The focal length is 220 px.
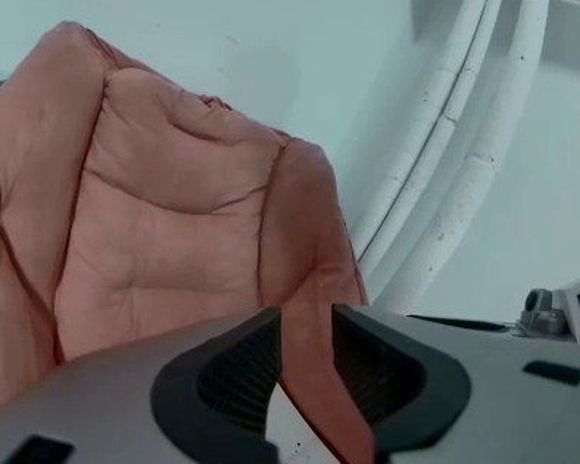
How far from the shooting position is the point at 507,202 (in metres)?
0.47

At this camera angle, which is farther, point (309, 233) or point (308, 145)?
point (308, 145)

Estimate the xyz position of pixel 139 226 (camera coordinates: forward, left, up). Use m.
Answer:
(0.326, 0.242, 0.002)

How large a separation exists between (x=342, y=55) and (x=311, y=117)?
0.23 meters

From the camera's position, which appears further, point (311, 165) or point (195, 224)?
point (311, 165)

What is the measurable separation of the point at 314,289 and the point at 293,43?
1.994ft

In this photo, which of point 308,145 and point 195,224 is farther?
point 308,145

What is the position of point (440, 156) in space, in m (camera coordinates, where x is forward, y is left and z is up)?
(0.455, -0.371, 0.173)

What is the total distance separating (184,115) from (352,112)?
0.61 m

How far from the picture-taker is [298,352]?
373 millimetres

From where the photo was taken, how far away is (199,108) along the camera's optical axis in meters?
0.34

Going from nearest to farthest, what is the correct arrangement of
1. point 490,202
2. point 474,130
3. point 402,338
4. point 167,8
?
point 402,338 → point 167,8 → point 474,130 → point 490,202

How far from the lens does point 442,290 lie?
0.58 m

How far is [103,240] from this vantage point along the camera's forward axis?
0.921 ft

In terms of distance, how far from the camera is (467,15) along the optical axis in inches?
13.36

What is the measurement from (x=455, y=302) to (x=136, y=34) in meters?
1.02

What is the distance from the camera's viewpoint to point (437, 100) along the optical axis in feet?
1.43

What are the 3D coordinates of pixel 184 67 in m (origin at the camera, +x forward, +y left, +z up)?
(0.379, 0.238, 0.348)

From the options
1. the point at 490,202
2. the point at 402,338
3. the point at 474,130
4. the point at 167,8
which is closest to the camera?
the point at 402,338

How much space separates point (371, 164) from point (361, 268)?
16.86 inches

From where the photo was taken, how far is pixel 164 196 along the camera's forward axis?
1.149ft

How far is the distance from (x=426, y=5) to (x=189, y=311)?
139.3cm

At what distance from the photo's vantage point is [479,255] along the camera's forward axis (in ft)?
1.69
